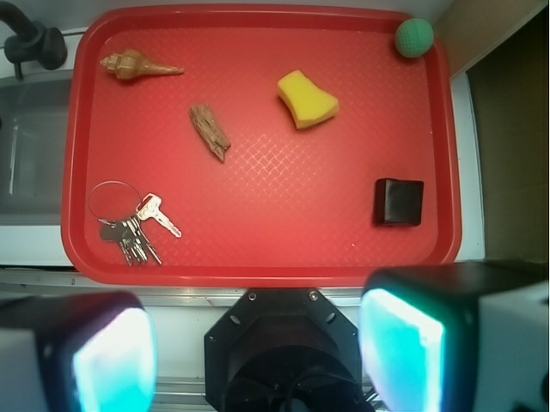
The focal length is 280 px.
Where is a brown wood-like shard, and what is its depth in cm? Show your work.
Location: (210, 130)
Edges: (195, 105), (224, 157)
Size in the image = sqrt((224 - 195)^2 + (157 - 105)^2) = 60 px
Physical size: about 6.2 cm
Distance from the camera = focal length * physical size / size in the image = 280 * 6.2 / 60 = 28.9 cm
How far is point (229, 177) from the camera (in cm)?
29.9
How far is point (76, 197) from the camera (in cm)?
28.4
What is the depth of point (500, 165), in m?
0.283
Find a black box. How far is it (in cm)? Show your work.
Location: (399, 202)
Edges: (374, 201), (422, 203)
Size in the image = sqrt((422 - 374)^2 + (203 - 201)^2) = 48 px
Physical size: about 4.8 cm
Distance from the camera = focal length * physical size / size in the image = 280 * 4.8 / 48 = 28.0 cm
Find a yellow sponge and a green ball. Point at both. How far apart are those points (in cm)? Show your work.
Yellow sponge: at (308, 99), depth: about 27.5 cm
Green ball: at (413, 36), depth: about 28.9 cm
Difference in the image plane: about 14.3 cm
Depth difference = 28.9 - 27.5 = 1.4 cm
Straight-line distance = sqrt(difference in the image plane^2 + depth difference^2) = sqrt(14.3^2 + 1.4^2) = 14.4 cm
